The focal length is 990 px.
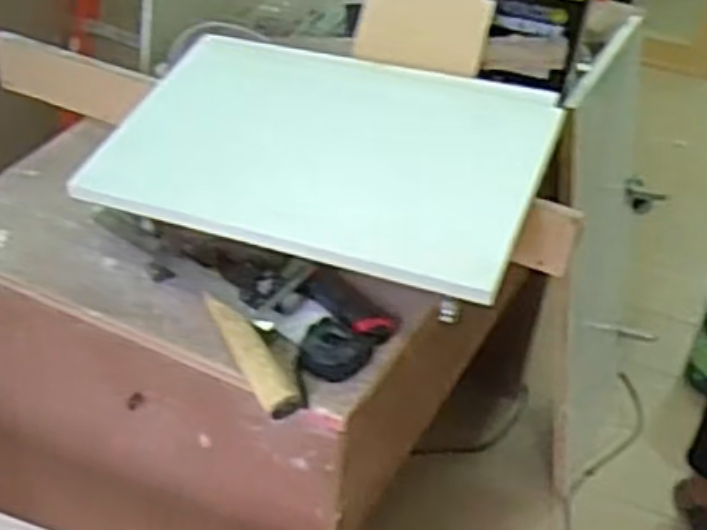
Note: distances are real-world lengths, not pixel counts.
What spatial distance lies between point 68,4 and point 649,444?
154.0 cm

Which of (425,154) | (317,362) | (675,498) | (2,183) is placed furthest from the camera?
(675,498)

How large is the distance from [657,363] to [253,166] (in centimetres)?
131.7

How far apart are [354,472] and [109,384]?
12.18 inches

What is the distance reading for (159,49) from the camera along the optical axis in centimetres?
152.0

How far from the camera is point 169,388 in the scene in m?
1.119

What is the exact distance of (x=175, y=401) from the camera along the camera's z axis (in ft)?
3.700

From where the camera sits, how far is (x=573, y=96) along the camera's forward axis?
151.7 cm

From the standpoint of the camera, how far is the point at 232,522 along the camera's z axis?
1218 mm

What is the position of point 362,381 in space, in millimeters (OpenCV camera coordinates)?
(9, 122, 1037)

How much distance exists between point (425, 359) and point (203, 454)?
0.284 meters

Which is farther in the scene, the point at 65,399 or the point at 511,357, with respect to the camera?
the point at 511,357

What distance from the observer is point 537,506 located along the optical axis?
6.057 feet

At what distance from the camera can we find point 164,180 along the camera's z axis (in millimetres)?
1156

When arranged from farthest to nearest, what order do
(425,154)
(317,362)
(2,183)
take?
(2,183) > (425,154) > (317,362)

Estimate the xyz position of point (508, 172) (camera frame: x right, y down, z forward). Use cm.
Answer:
(17.0, -10.1, 111.2)

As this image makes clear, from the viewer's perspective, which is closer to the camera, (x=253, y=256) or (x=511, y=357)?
(x=253, y=256)

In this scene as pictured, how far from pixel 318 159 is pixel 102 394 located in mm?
382

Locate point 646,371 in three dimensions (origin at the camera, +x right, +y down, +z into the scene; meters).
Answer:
(0.625, 0.230, 2.157)

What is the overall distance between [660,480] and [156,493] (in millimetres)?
1085

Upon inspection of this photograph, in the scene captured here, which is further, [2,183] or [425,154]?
[2,183]

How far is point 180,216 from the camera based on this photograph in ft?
3.666

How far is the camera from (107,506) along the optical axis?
1.343 m
